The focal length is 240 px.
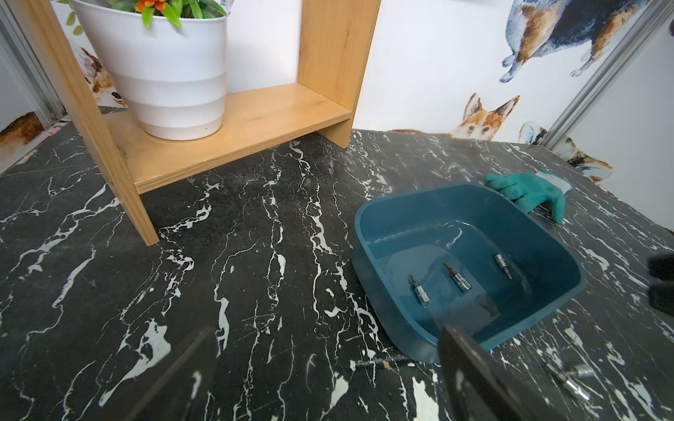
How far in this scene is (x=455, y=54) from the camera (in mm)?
518

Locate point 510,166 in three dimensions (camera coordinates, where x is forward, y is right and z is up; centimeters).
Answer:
(55.8, 42.9, 8.6)

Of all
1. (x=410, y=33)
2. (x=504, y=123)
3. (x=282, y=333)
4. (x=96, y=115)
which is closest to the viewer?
(x=96, y=115)

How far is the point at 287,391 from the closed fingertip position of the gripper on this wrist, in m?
0.140

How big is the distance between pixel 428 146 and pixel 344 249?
0.376m

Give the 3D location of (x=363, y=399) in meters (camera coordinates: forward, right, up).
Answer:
(0.198, 0.028, -0.153)

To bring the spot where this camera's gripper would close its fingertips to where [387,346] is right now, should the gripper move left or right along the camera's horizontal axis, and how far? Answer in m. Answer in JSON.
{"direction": "right", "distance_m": 0.056}

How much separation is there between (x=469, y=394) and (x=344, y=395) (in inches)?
5.91

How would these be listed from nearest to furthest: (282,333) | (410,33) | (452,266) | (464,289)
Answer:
(282,333) → (464,289) → (452,266) → (410,33)

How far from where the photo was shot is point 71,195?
0.959ft

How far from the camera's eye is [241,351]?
0.208 meters

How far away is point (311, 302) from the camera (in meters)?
0.249

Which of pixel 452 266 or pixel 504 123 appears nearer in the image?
pixel 452 266

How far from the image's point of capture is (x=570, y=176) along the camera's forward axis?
1.889ft

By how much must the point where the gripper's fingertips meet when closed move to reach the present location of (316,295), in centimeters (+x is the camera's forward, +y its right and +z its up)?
(15.9, -1.4, -4.1)

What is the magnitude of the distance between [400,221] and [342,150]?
0.211 metres

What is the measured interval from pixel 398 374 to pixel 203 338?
7.71 inches

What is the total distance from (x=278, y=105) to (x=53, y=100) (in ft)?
1.375

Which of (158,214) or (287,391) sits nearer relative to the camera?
(287,391)

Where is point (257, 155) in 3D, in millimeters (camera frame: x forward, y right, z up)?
(415, -127, 82)

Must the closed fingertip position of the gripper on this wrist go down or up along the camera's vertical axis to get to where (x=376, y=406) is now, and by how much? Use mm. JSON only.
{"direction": "down", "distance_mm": 107}

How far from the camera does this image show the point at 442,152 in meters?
0.547

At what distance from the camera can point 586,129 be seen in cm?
64.2

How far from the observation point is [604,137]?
61.2cm

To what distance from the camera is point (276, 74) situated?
48.8cm

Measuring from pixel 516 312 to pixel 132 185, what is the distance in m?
0.427
